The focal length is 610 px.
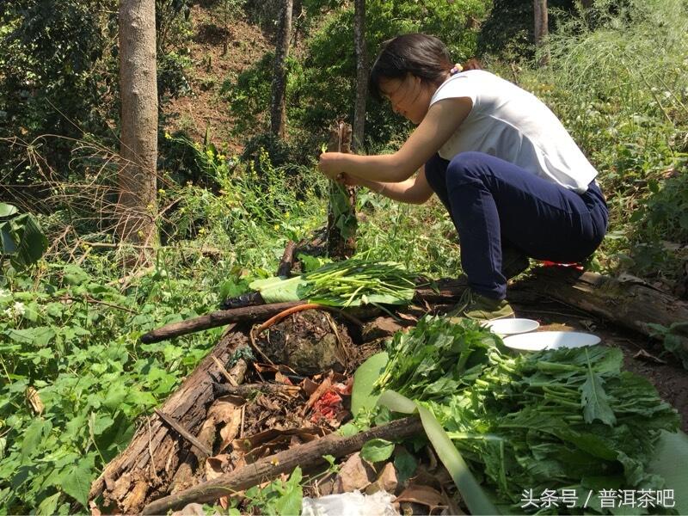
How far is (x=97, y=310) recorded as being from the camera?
347 cm

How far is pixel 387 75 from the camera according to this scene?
282 centimetres

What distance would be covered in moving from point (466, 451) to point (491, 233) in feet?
3.54

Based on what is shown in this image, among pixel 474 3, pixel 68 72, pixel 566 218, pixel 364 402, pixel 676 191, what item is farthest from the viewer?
pixel 474 3

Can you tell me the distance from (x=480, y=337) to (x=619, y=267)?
4.77 ft

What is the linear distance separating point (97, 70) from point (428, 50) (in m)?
7.60

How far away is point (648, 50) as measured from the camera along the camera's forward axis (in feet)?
17.7

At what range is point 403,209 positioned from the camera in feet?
14.8

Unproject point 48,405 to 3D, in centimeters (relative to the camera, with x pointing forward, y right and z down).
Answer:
(264, -128, 64)

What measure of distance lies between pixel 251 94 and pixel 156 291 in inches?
487

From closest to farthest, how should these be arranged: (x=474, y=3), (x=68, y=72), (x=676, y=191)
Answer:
1. (x=676, y=191)
2. (x=68, y=72)
3. (x=474, y=3)

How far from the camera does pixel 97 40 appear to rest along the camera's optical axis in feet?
27.9

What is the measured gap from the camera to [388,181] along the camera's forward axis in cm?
281

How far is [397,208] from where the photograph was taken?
4.53 metres

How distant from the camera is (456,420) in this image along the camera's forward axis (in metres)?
1.89

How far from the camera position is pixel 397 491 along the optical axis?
181 cm

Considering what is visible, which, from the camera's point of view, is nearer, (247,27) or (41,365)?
(41,365)

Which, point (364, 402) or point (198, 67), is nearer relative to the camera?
point (364, 402)

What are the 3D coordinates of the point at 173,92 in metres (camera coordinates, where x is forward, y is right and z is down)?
(9.84, -2.75, -2.67)

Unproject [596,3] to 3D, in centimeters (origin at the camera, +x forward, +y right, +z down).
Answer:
(842, 348, -351)

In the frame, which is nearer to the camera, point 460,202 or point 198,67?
point 460,202

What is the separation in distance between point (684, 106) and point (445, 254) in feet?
8.07

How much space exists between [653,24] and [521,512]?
5.88m
